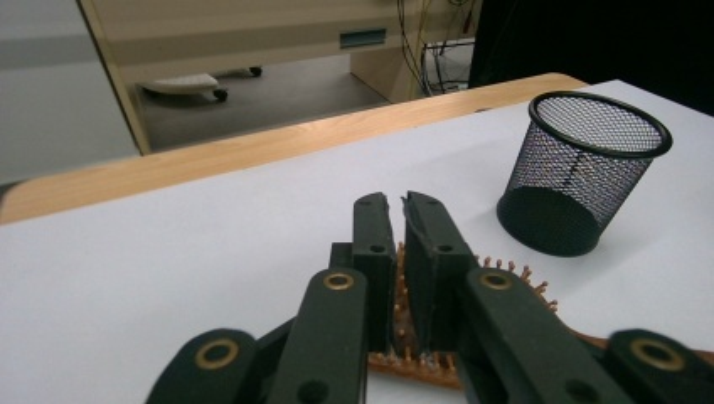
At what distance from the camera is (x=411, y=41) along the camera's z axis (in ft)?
5.244

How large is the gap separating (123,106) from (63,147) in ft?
0.741

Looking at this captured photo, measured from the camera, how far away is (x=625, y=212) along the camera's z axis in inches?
12.97

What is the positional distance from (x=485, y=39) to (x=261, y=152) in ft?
4.280

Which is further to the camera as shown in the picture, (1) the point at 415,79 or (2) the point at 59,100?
(1) the point at 415,79

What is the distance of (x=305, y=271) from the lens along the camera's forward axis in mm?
261

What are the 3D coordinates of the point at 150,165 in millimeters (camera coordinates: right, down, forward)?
(-217, -38, 381)

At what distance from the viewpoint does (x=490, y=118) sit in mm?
458

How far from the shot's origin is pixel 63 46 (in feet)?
3.347

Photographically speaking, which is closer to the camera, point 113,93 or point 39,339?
point 39,339

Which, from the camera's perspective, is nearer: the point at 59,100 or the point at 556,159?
the point at 556,159

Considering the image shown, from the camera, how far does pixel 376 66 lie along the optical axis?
1.914m

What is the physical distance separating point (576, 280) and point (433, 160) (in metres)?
0.172

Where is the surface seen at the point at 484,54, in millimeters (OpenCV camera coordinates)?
(501, -586, 1447)

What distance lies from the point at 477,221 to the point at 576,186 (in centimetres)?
8.5

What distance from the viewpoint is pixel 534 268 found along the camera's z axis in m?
0.273

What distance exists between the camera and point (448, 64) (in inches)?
78.65
